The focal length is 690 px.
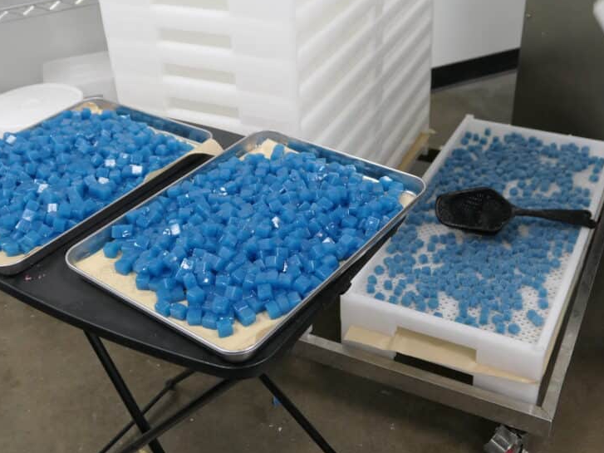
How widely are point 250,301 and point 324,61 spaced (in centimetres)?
74

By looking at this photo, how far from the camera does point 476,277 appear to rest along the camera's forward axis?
1.45 metres

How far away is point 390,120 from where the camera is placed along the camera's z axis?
187 cm

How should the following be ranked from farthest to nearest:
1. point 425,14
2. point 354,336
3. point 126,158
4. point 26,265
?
point 425,14 → point 354,336 → point 126,158 → point 26,265

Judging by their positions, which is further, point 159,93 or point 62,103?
point 62,103

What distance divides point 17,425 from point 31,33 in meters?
1.09

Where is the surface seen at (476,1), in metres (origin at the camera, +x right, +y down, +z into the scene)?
(0.68, -0.88, 2.68)

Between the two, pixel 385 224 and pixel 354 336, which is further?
pixel 354 336

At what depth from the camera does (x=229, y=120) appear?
140 cm

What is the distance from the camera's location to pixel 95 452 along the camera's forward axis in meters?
1.45

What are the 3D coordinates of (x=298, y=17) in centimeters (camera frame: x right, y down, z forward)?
(-1, -37, 122)

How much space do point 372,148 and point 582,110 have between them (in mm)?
647

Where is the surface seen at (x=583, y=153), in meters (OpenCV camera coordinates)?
(0.74, -0.19, 1.82)

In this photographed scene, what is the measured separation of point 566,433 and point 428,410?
0.28 meters

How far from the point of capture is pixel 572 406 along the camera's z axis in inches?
59.1

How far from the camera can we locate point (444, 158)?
6.05 ft

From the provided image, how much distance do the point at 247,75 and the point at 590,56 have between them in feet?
3.42

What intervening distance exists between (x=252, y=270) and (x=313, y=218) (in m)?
0.13

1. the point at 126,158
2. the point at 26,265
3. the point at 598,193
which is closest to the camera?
the point at 26,265

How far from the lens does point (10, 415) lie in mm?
1537

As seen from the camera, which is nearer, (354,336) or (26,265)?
(26,265)

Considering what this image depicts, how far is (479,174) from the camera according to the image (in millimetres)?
1787

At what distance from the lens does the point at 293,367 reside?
63.7 inches
